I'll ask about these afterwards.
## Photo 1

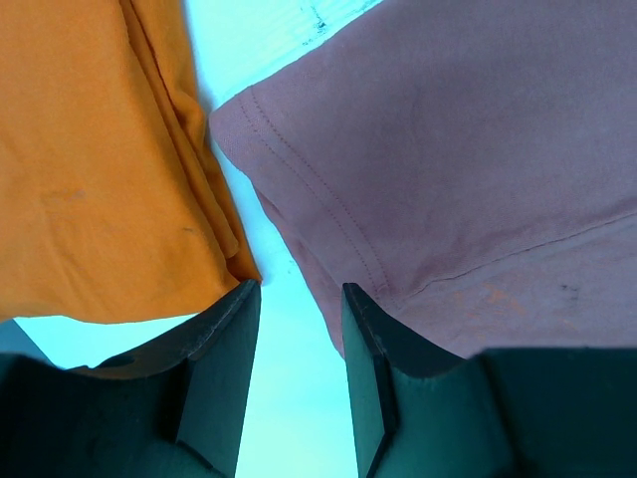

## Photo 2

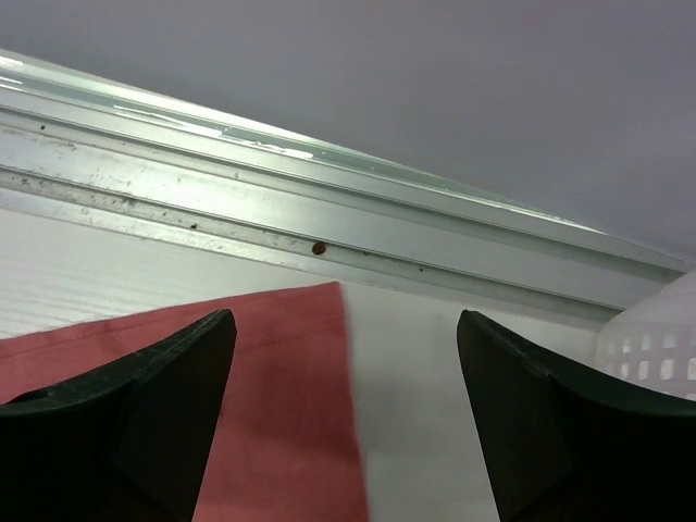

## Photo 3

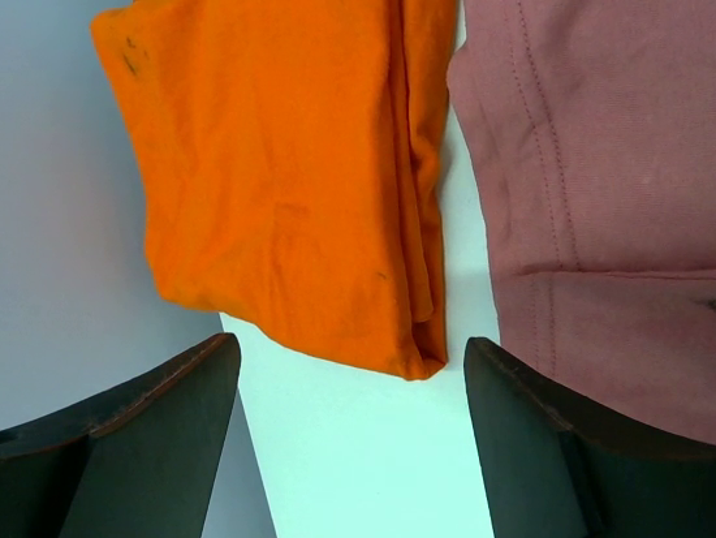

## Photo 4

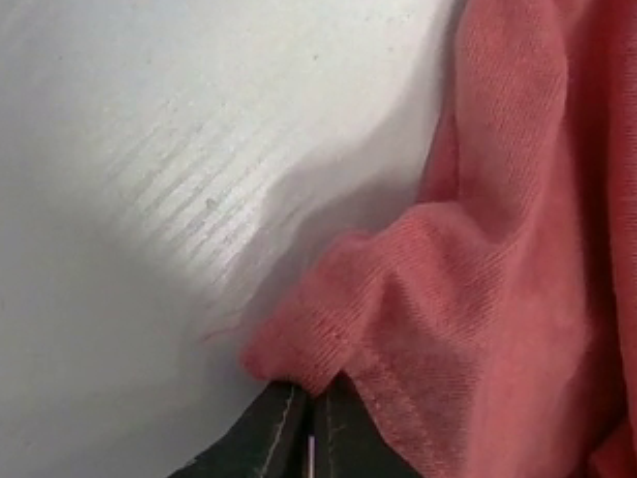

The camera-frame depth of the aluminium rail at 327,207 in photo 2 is 8.7 inches.
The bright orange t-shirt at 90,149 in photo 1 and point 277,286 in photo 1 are 4.3 inches apart.
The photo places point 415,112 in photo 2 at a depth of 7.1 inches.
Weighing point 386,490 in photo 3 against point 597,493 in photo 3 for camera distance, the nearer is point 597,493 in photo 3.
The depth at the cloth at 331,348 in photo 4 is 5.2 inches.
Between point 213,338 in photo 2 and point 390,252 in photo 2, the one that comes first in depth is point 213,338 in photo 2.
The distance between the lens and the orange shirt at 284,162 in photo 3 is 10.1 inches.
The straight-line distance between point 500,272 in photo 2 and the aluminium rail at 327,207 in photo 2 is 3.8 inches.
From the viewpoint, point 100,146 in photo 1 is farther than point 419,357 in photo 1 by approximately 3.4 inches.
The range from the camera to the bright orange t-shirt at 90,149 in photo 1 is 6.6 inches.
